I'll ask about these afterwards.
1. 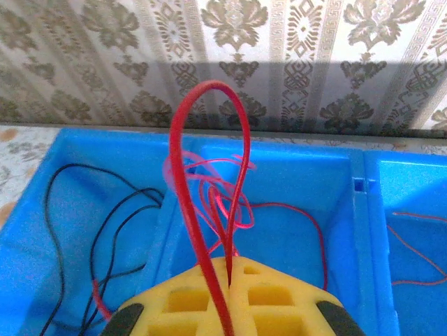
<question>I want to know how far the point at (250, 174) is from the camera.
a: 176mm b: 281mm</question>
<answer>b: 281mm</answer>
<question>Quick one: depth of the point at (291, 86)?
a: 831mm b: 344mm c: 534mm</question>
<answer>b: 344mm</answer>
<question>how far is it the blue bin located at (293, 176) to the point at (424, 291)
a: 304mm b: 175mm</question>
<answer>b: 175mm</answer>
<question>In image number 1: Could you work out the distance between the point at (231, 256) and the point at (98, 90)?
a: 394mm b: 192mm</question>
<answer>a: 394mm</answer>
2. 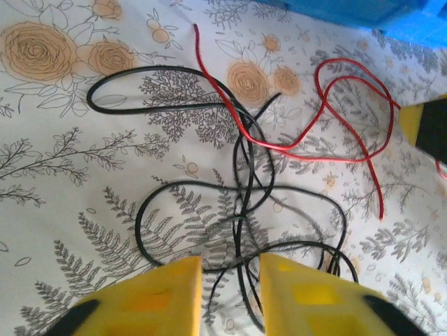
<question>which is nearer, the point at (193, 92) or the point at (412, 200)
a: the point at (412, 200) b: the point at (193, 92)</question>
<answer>b: the point at (193, 92)</answer>
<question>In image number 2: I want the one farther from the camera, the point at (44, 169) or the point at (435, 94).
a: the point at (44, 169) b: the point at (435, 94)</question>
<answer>b: the point at (435, 94)</answer>
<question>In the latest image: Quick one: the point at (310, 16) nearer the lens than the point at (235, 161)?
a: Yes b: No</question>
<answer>b: No</answer>
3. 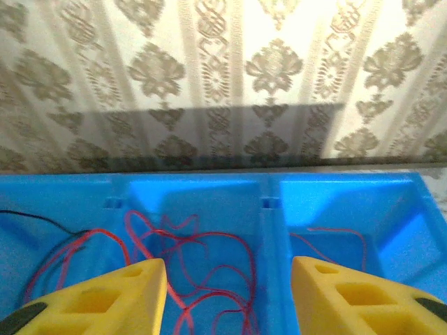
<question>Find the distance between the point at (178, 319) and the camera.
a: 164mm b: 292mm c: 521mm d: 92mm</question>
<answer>b: 292mm</answer>
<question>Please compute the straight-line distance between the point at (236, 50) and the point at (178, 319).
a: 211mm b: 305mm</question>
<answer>b: 305mm</answer>
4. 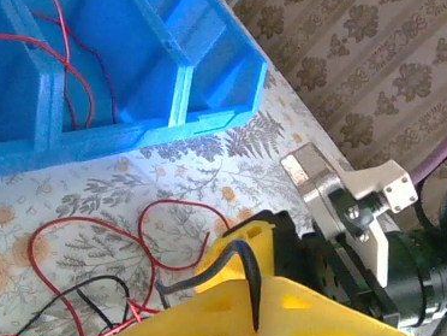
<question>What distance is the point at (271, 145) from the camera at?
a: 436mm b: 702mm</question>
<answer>b: 702mm</answer>
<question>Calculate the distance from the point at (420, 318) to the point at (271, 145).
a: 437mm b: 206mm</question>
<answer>a: 437mm</answer>
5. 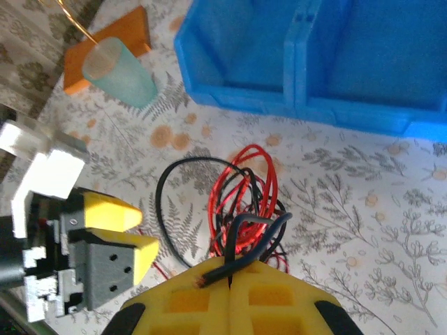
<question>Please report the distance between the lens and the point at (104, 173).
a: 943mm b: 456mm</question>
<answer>b: 456mm</answer>
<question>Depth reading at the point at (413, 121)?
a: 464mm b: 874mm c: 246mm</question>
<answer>c: 246mm</answer>
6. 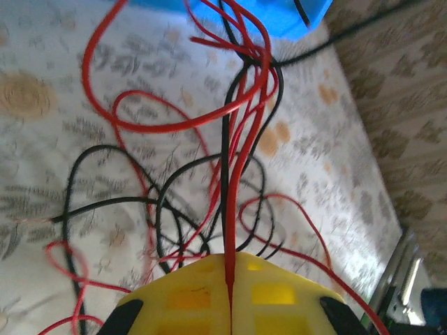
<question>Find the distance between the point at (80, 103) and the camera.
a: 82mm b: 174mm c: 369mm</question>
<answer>b: 174mm</answer>
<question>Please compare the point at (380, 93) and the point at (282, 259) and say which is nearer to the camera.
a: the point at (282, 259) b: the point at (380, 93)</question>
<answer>a: the point at (282, 259)</answer>
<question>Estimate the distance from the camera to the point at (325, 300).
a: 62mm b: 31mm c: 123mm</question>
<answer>a: 62mm</answer>
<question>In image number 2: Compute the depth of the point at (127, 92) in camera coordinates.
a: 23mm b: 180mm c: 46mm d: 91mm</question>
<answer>b: 180mm</answer>
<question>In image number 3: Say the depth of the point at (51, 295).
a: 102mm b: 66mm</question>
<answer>b: 66mm</answer>
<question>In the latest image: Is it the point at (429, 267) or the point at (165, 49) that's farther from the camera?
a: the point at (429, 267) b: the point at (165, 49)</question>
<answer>a: the point at (429, 267)</answer>
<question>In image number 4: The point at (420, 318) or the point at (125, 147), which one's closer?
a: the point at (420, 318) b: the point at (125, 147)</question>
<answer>a: the point at (420, 318)</answer>
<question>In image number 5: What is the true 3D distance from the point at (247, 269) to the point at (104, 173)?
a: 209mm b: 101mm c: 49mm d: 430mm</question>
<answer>d: 430mm</answer>
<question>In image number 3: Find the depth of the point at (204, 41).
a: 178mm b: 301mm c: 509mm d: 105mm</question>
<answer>b: 301mm</answer>
